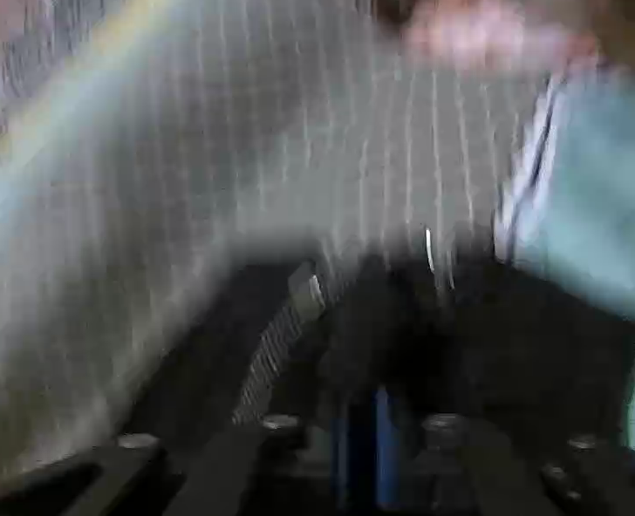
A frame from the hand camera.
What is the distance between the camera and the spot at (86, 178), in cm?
26.5 cm.

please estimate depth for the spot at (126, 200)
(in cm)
26.4 cm.

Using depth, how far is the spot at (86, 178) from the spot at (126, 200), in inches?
0.8 in.

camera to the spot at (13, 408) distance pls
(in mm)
266 mm.

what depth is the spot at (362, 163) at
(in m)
0.225 m.

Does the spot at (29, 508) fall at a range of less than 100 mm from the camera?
Yep.

